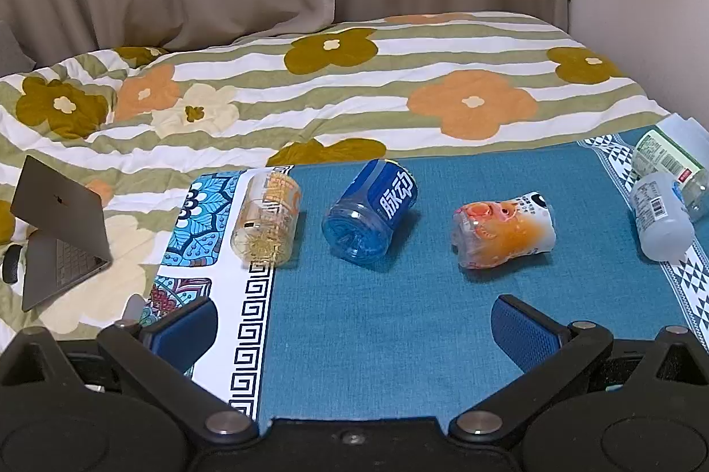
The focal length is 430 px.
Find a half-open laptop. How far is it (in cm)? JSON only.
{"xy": [60, 230], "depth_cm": 61.8}
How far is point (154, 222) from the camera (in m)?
0.752
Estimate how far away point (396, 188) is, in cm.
39.4
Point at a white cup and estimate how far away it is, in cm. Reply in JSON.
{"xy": [661, 216], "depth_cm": 32.5}
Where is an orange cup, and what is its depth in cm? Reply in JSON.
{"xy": [503, 229], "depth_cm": 34.3}
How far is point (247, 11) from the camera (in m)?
1.337
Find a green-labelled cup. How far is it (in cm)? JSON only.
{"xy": [671, 163], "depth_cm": 37.4}
